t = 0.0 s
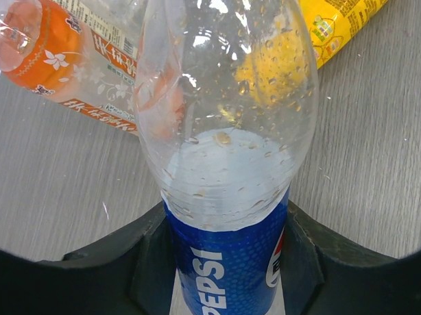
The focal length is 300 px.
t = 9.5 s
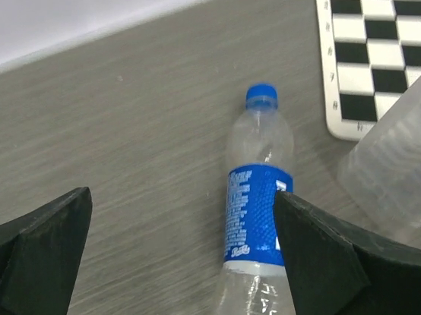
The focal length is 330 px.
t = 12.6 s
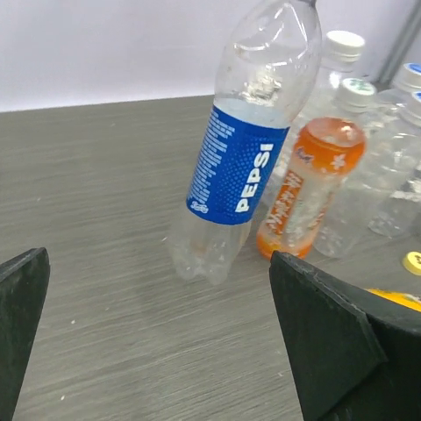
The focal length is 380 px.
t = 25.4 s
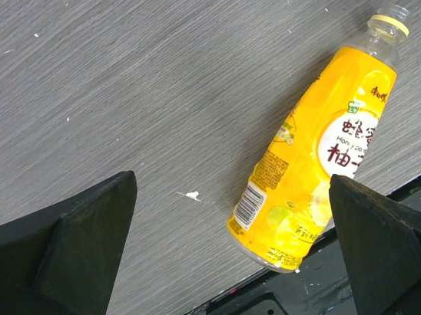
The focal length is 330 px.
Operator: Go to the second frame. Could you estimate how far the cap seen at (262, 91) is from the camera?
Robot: 31.5 centimeters or so.
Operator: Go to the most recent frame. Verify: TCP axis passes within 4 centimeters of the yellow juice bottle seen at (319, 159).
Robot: No
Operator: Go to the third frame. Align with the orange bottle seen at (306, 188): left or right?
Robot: The orange bottle seen at (306, 188)? right.
